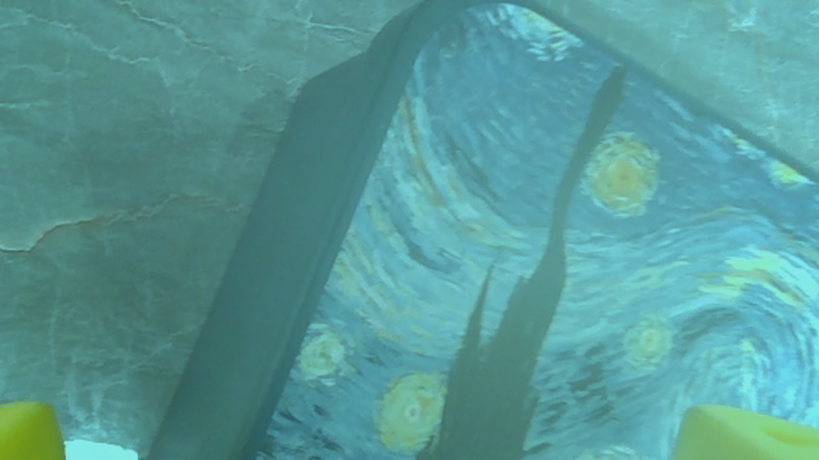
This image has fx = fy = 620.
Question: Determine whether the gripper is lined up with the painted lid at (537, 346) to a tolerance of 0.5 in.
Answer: no

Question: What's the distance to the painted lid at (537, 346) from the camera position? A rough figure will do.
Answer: From the viewpoint of this photo, the painted lid at (537, 346) is 4 in away.

